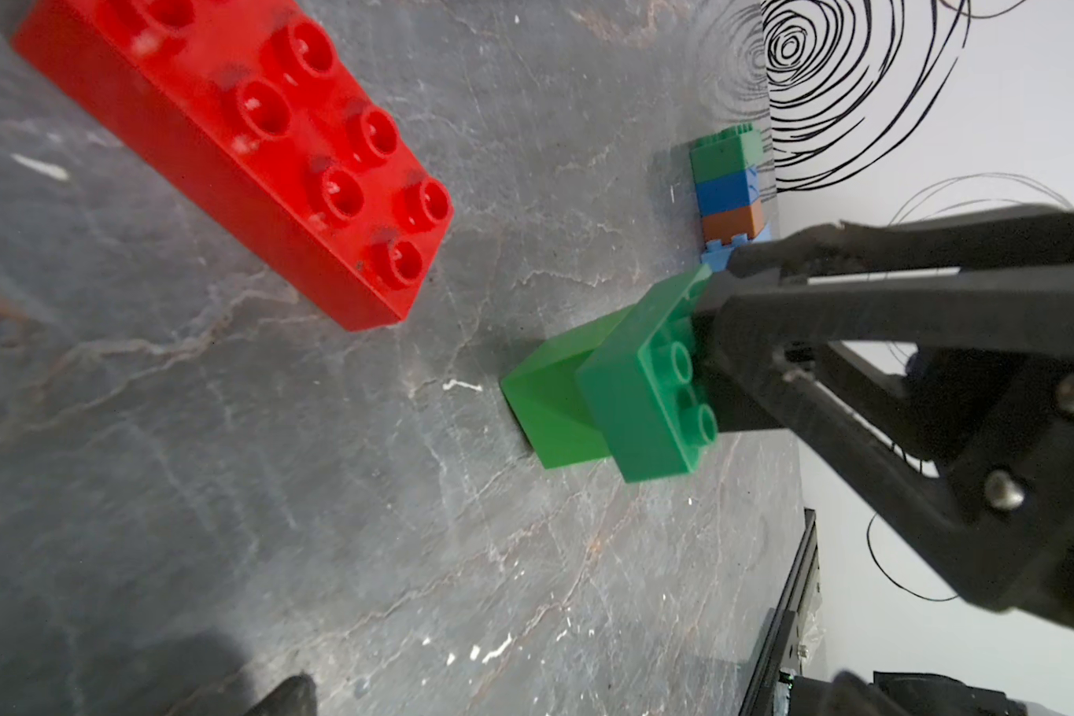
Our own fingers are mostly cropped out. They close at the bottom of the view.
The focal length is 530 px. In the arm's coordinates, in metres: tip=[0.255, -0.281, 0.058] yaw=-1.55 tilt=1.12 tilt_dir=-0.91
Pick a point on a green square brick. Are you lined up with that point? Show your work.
Green square brick: pixel (730, 150)
Spot straight below the gripper: (376, 644)
Gap right in the image ≈ 0.230 m
Gap up in the image ≈ 0.213 m
Image right, in the arm's axes = (cos(yaw), sin(yaw)) = (cos(-1.55), sin(-1.55)) = (0.021, -1.000)
Image up, in the arm's axes = (-sin(yaw), cos(yaw)) = (1.000, 0.021)
Move = gap right · image right + gap up · image up = 0.230 · (0.021, -1.000) + 0.213 · (1.000, 0.021) = (0.218, -0.226) m
New position = tip + move = (0.255, -0.281) + (0.218, -0.226) = (0.473, -0.507) m
Distance to move = √(0.218² + (-0.226)²) = 0.314 m
Lined up (within 0.02 m)? 0.314 ≥ 0.02, so no
